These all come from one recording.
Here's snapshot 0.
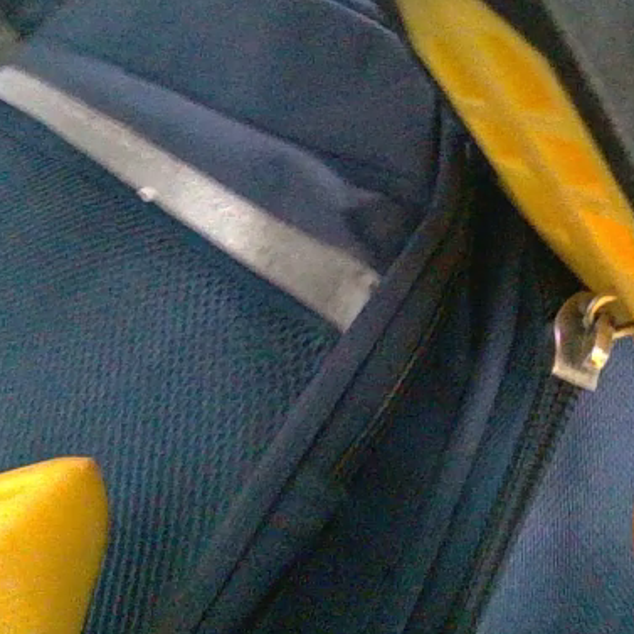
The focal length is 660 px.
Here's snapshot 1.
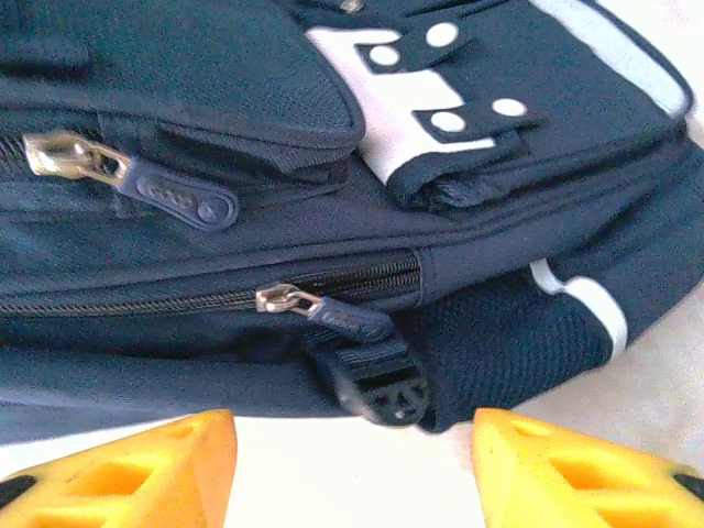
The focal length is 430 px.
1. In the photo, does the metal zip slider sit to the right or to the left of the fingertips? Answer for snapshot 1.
Left
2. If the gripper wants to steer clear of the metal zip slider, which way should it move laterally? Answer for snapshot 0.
Left
